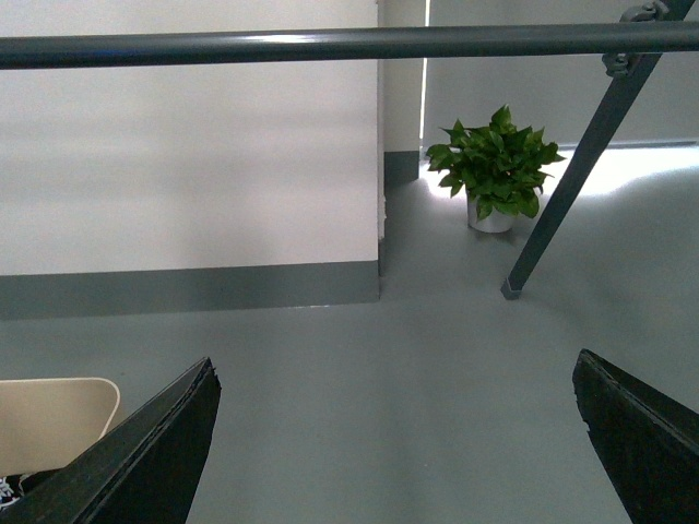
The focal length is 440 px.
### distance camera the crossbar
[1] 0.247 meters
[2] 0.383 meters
2

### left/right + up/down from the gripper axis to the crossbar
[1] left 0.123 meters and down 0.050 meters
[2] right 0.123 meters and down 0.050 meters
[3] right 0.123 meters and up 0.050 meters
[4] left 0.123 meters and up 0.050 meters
3

